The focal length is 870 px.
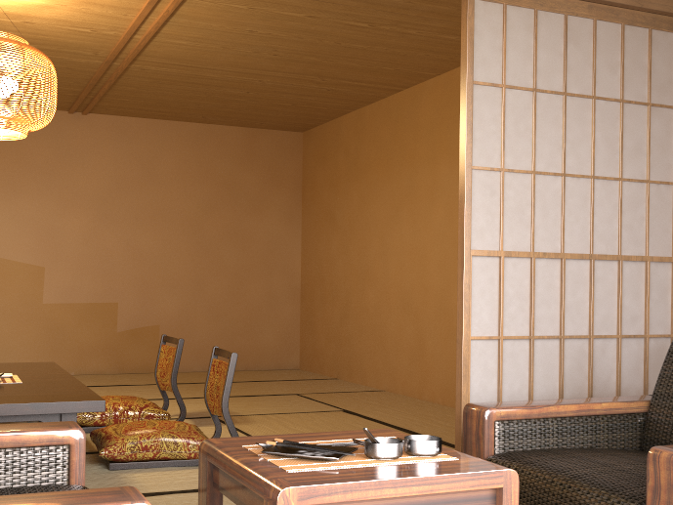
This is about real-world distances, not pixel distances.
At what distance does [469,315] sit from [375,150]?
4776 millimetres

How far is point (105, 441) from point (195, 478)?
1.68 ft

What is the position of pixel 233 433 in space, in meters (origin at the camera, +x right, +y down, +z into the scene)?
(-0.50, 0.88, 4.18)

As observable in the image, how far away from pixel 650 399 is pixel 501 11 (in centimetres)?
186

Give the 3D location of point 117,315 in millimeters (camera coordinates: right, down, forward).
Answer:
(-2120, 615, 8321)

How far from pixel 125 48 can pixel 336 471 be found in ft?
16.0

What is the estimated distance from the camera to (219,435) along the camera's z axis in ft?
15.1

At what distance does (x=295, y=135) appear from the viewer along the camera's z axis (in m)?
9.16

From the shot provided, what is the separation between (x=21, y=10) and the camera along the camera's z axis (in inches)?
204

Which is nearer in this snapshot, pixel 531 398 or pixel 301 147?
pixel 531 398

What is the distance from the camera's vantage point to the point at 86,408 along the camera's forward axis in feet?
12.3

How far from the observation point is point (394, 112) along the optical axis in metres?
7.33

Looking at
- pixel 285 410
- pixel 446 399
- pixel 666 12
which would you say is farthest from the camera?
pixel 446 399

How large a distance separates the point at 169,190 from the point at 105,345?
164 centimetres

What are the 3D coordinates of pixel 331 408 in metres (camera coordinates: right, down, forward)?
(-0.04, 1.12, 6.17)

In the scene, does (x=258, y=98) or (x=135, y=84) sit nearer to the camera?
(x=135, y=84)

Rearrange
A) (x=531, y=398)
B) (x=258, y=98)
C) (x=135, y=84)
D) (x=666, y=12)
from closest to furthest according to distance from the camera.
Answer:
(x=531, y=398)
(x=666, y=12)
(x=135, y=84)
(x=258, y=98)

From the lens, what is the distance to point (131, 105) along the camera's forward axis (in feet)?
25.9

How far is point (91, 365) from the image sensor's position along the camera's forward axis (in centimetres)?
820

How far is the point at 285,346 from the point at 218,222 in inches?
58.0

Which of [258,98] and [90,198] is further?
[90,198]

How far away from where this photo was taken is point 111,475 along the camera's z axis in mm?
3886

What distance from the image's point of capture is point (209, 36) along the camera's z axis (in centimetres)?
571
